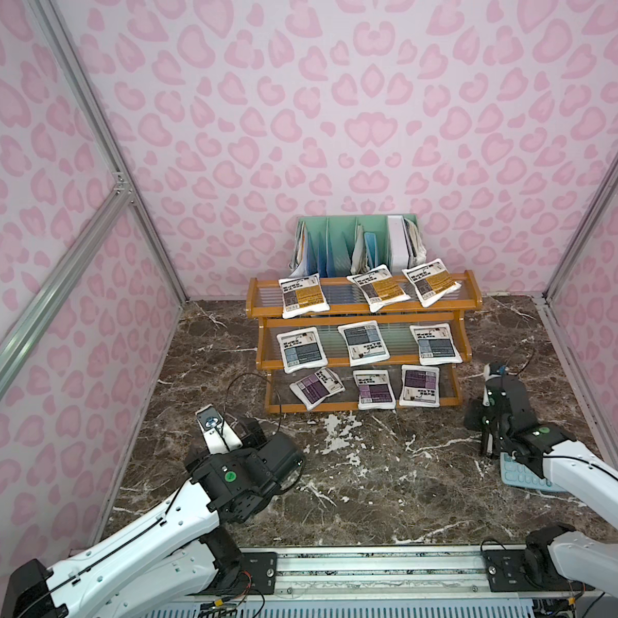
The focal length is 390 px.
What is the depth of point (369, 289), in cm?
81.2
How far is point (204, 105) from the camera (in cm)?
85.3
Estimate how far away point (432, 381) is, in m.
0.996
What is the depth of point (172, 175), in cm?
96.3
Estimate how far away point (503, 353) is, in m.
1.097
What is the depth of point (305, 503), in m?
0.839
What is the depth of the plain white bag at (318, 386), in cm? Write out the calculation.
Opposite edges: (299, 397), (337, 375)
True span ≈ 11.4 cm
Span in pixels = √((337 − 299)² + (397 − 375)²) = 44 px
Depth = focal length × true span / span in pixels = 390 × 11.4 / 44 = 101.0 cm
